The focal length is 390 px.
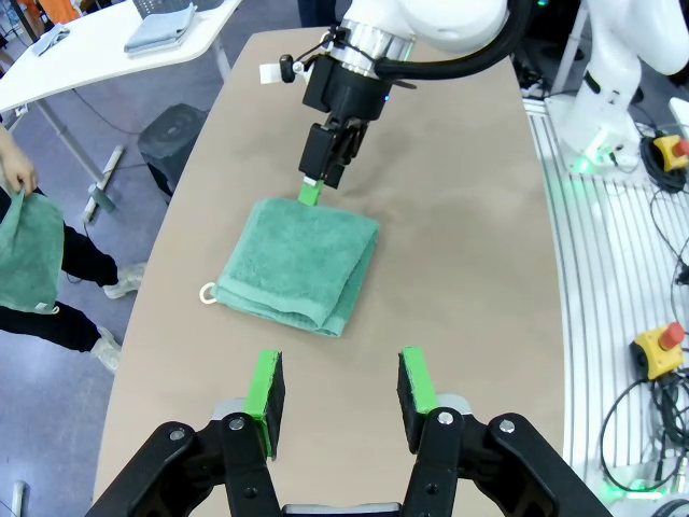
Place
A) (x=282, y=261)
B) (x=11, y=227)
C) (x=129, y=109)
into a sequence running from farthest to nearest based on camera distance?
1. (x=129, y=109)
2. (x=11, y=227)
3. (x=282, y=261)

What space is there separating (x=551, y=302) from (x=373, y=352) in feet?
0.80

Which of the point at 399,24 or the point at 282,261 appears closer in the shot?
the point at 399,24

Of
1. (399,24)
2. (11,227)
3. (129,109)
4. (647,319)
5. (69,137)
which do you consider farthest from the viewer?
(129,109)

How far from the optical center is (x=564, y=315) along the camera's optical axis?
586 millimetres

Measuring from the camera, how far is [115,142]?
200.6 cm

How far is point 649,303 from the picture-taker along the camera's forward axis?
0.57 metres

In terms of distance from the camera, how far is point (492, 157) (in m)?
0.57

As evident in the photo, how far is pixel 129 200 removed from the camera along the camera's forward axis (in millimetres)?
1785

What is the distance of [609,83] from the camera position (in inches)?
21.74

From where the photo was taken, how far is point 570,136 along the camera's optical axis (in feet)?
2.34

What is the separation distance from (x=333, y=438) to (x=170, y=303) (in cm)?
28.9

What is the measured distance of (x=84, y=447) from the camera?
3.995 ft

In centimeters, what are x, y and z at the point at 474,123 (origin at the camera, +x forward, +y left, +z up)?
(61.0, -22.7, 24.7)

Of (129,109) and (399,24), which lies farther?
(129,109)

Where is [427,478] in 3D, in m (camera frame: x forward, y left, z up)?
(0.081, -0.020, -0.049)

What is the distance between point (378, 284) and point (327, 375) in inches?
5.14

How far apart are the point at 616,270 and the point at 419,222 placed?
42.3 centimetres

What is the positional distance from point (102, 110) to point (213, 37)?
1910 millimetres

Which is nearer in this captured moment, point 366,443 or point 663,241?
point 366,443

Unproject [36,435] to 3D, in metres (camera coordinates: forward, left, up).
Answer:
(1.236, 1.356, -0.744)

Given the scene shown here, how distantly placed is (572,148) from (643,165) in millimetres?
201

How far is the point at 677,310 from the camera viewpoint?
1.830 ft
